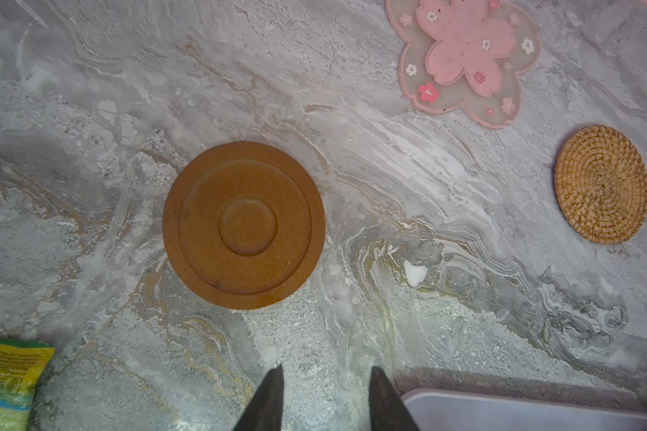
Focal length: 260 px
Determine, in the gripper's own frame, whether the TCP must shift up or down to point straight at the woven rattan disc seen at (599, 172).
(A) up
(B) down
A
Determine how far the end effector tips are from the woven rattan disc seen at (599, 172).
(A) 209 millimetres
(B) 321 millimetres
B
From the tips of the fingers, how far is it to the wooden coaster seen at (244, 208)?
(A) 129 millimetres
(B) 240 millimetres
A
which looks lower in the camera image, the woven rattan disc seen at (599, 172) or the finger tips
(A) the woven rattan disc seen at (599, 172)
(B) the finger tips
B
